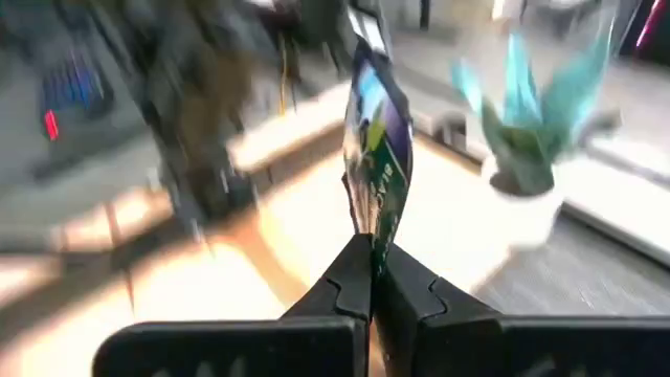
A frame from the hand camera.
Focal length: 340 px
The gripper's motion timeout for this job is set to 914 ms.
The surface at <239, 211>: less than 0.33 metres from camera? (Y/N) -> N.
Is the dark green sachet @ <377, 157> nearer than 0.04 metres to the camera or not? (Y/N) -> N.
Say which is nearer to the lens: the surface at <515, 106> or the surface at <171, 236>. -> The surface at <515, 106>.
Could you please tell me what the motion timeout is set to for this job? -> The motion timeout is set to 914 ms.
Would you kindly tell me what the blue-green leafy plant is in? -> A white pot
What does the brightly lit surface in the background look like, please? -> Pale, with a dark edge
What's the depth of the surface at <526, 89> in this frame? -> About 0.350 metres.
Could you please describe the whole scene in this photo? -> A black gripper holds a colourful, partly dark green packet up in the middle of the view. Behind it, everything is blurred by motion, including a brightly lit pale surface, a plant with blue-green leaves in a white pot, and some dark shapes on the left. The view is tilted, and there is grey flooring or a similar surface in places.
